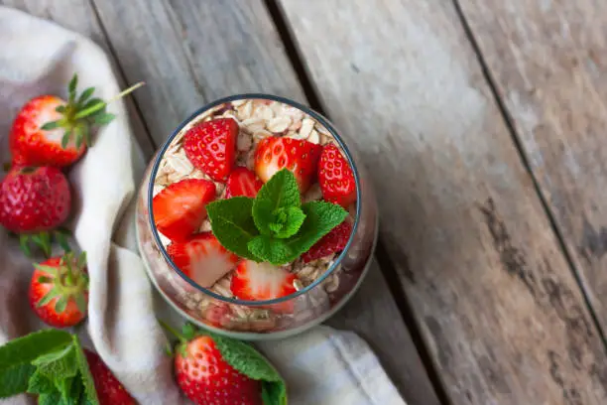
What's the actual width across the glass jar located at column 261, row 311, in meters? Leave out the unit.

0.088

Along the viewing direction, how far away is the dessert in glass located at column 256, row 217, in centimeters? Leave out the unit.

41.1

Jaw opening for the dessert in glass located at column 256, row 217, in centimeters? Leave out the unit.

9.0

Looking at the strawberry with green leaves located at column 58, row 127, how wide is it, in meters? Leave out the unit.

0.032

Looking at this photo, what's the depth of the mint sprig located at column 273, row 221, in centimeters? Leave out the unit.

41.0

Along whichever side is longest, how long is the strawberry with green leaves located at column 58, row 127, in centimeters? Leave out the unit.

6.3

